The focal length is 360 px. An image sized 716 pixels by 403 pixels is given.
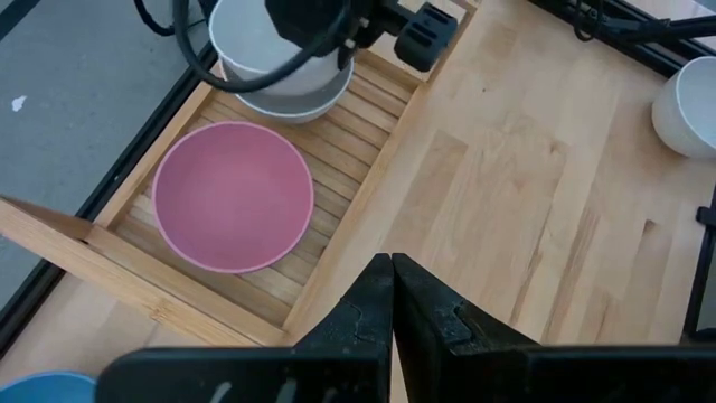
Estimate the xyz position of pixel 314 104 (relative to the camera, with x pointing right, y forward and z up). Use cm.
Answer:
(-5.2, 40.8, 11.3)

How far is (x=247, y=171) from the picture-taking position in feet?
1.30

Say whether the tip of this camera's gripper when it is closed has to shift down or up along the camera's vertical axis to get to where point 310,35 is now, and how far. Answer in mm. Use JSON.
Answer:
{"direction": "up", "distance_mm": 147}

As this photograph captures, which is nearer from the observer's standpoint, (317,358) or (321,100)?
(317,358)

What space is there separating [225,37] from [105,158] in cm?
113.7

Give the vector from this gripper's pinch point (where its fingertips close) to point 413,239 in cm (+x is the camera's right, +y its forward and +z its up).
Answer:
(5.7, 35.6, -2.5)

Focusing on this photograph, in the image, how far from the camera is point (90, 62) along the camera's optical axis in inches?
50.73

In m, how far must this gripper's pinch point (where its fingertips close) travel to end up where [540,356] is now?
0.08

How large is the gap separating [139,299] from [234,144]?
0.607 ft

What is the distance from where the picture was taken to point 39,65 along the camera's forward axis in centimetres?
125.9

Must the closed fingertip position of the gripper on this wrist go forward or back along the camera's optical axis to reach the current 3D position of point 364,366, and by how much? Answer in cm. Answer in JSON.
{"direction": "back", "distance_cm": 7.5}

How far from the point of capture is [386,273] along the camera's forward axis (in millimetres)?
86

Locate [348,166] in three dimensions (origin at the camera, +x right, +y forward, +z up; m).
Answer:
(-0.016, 0.466, 0.050)

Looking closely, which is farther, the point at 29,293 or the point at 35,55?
the point at 35,55

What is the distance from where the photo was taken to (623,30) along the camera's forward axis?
0.56m

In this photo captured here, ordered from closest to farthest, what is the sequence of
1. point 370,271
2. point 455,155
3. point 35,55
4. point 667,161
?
point 370,271 < point 455,155 < point 667,161 < point 35,55

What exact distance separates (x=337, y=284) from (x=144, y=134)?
0.954 ft

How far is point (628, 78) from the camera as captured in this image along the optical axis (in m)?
0.58

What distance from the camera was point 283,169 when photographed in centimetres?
39.6

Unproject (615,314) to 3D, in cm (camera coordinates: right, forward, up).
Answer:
(34.6, 48.7, -14.8)

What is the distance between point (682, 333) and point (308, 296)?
0.52m

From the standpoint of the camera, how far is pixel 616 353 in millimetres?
34

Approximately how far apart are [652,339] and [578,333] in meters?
0.11

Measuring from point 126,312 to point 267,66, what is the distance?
308 mm

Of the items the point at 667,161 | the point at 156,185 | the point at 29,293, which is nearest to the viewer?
the point at 156,185

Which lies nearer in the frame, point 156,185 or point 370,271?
point 370,271

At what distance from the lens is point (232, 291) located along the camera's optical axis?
0.41 meters
